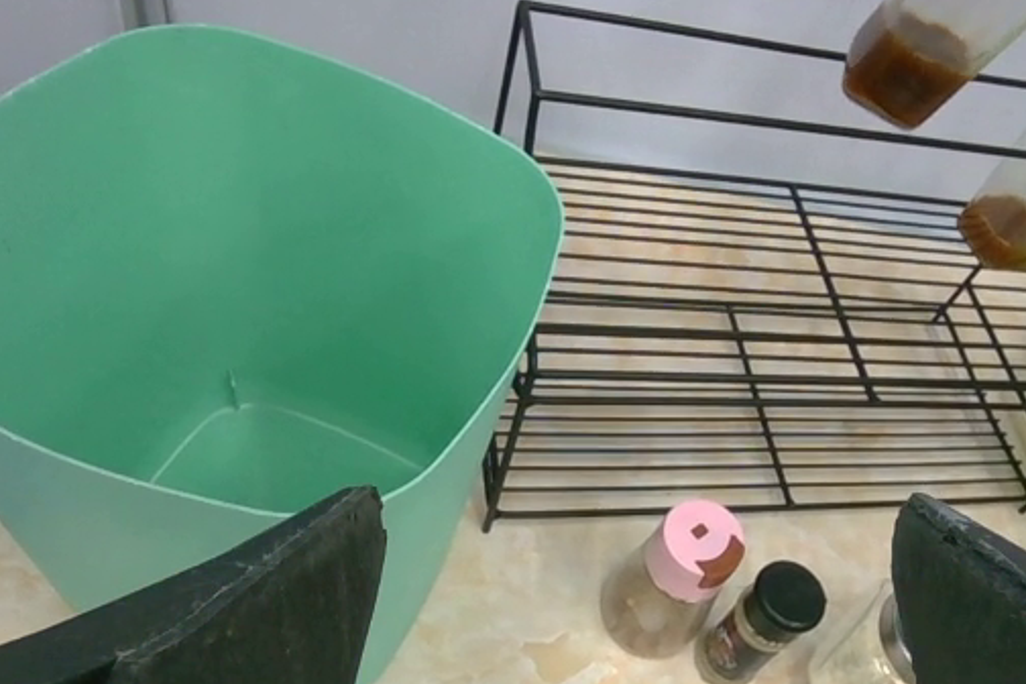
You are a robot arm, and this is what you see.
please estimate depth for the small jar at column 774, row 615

Approximately 46.2 cm.

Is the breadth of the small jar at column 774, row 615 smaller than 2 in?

Yes.

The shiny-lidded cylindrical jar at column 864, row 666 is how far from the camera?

Approximately 48.3 cm.

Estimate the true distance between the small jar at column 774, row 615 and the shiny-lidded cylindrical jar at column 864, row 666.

Approximately 6.6 cm.

